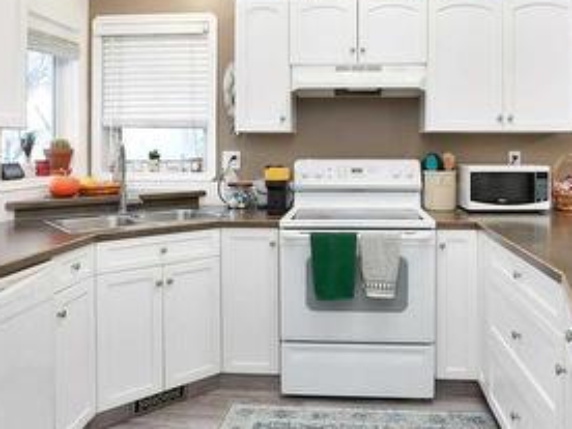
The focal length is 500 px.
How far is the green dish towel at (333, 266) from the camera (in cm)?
231.2
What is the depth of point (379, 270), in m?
2.307
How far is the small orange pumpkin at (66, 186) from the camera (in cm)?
276.8
